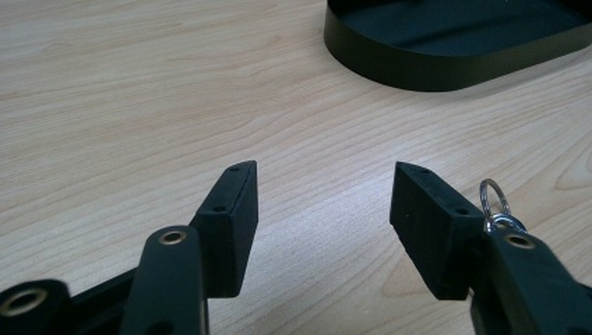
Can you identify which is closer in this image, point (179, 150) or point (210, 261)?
point (210, 261)

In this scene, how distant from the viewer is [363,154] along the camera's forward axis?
0.188 meters

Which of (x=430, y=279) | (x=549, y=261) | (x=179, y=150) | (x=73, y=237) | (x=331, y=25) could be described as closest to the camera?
(x=549, y=261)

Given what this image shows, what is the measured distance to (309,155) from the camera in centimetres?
18.6

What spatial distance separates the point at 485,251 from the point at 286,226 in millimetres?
100

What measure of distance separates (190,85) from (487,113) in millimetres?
217

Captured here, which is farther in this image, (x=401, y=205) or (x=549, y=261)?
(x=401, y=205)

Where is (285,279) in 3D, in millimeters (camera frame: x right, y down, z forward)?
(-5, 51, 139)

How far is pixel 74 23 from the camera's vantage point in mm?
271

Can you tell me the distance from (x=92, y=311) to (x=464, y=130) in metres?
0.219

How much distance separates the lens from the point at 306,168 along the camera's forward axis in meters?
0.180

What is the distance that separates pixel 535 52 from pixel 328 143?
198 mm

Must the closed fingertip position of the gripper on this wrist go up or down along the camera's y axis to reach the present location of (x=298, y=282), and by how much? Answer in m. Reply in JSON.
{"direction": "down", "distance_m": 0.045}

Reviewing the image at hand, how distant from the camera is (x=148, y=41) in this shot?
0.846 ft

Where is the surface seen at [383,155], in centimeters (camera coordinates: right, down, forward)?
(5.4, -0.8, 18.8)

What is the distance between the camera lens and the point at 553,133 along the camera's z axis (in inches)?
8.11

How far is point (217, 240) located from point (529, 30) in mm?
367

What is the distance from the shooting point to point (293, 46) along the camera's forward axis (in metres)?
0.262

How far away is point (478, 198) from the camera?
0.171 meters

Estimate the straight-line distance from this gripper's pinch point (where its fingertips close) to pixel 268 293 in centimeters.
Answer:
5.7

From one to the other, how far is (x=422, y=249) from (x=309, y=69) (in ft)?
0.624

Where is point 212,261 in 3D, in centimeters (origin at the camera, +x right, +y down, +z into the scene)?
(-2.0, 2.3, 7.4)

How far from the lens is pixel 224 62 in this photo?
9.55 inches

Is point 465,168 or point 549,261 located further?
point 465,168

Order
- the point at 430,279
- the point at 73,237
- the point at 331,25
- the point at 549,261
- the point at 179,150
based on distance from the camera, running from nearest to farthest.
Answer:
the point at 549,261
the point at 430,279
the point at 73,237
the point at 179,150
the point at 331,25

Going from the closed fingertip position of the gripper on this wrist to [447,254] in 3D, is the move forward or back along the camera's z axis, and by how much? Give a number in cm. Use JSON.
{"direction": "back", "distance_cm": 4.1}

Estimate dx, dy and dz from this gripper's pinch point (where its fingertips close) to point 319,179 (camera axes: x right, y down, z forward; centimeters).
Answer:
(0.4, -0.1, 6.2)
